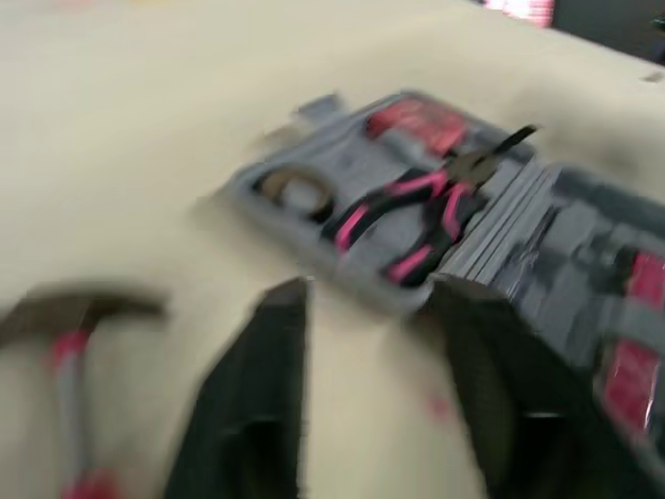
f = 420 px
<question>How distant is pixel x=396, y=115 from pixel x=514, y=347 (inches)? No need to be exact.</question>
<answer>10</answer>
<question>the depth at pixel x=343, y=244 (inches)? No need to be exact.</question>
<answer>8</answer>
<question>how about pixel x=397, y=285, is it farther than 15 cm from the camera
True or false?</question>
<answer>true</answer>
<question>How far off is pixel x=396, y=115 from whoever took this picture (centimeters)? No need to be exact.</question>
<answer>30</answer>
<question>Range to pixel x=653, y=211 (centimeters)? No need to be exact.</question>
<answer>27</answer>
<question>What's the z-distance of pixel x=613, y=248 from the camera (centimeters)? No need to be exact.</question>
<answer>24</answer>
